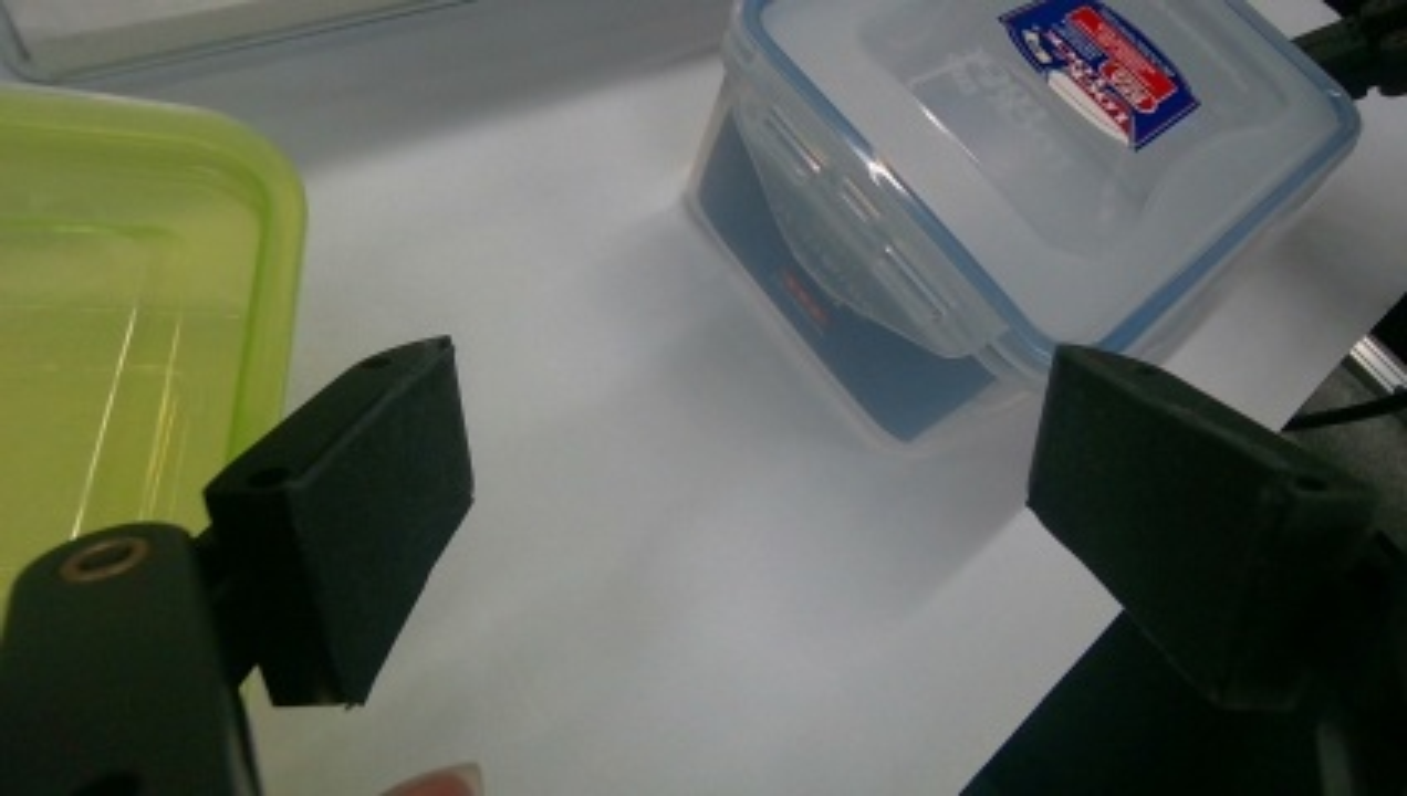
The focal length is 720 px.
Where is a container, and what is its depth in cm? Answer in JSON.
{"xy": [993, 174], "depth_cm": 16.3}
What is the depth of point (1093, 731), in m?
0.185
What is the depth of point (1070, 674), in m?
0.191
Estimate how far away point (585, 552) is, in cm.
16.9
